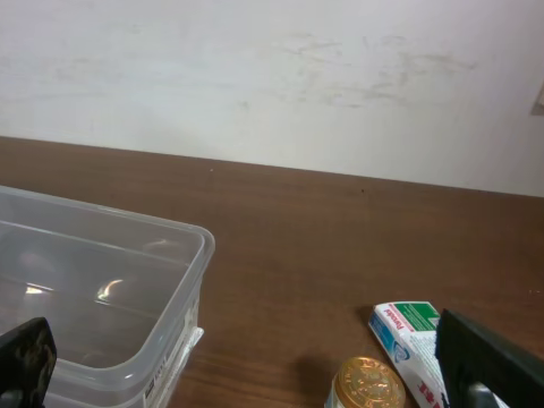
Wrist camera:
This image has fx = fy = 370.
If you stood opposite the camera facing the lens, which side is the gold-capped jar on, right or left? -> Left.
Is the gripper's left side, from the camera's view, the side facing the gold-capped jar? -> No.
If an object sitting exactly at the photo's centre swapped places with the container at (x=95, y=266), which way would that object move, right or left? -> Left.
